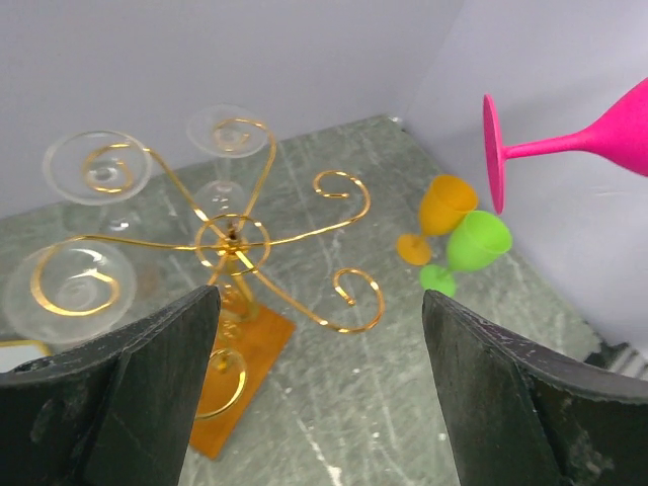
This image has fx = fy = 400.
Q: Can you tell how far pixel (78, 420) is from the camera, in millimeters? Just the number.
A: 72
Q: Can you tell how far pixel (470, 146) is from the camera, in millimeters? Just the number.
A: 911
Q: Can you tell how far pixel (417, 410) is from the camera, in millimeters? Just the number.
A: 604
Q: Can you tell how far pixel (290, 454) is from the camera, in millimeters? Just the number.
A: 526
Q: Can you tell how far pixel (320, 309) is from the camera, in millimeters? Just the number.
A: 656
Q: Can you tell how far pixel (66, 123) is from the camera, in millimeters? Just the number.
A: 547
